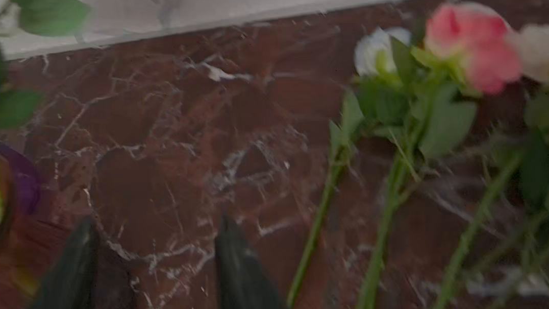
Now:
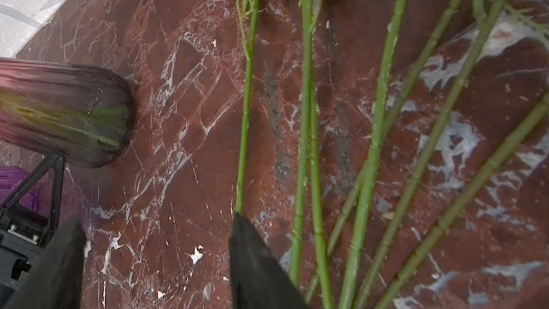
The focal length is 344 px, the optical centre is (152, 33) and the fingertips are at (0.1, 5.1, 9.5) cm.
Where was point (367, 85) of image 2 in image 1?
[421, 267]
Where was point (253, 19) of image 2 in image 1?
[338, 169]
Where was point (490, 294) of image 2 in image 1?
out of view
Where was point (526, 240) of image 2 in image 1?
out of view
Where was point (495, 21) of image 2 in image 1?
[529, 272]
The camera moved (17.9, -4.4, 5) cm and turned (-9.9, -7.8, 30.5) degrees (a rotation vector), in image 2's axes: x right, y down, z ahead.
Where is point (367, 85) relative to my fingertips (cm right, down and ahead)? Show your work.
Same point in image 1: (421, 267)
Lens distortion: small
Without the rotation = (421, 267) rotated by (9.9, 7.8, -30.5) degrees = (560, 31)
Disparity in x = 560 - 367 = 193 px
Pixels from centre = 560 - 152 = 408 px
Depth = (focal length * move right - pixels from centre * move ahead) / disparity = (344 * 17.9 - 408 * 5) / 193 = (6157.6 - 2040) / 193 = 4117.6 / 193 = 21.3 cm
Right of the camera: about 13.4 cm
Down from the camera: about 3.0 cm
From the fingertips = (right, down, depth) - fingertips = (13.4, 3.0, 21.3) - (0.1, 5.1, 9.5) = (13.3, -2.1, 11.8) cm
Between the fingers? no
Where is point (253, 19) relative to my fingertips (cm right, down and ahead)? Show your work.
Same point in image 1: (338, 169)
Lens distortion: small
Without the rotation = (338, 169) rotated by (9.9, 7.8, -30.5) degrees = (428, -15)
Disparity in x = 428 - 253 = 175 px
Pixels from centre = 428 - 152 = 276 px
Depth = (focal length * move right - pixels from centre * move ahead) / disparity = (344 * 17.9 - 276 * 5) / 175 = (6157.6 - 1380) / 175 = 4777.6 / 175 = 27.3 cm
Right of the camera = (x - centre x) * depth / focal length = (253 - 152) * 27.3 / 344 = 8.0 cm
Down from the camera = (y - centre y) * depth / focal length = (19 - 33) * 27.3 / 344 = -1.1 cm
From the fingertips = (right, down, depth) - fingertips = (8.0, -1.1, 27.3) - (0.1, 5.1, 9.5) = (7.9, -6.2, 17.8) cm
Between the fingers? no
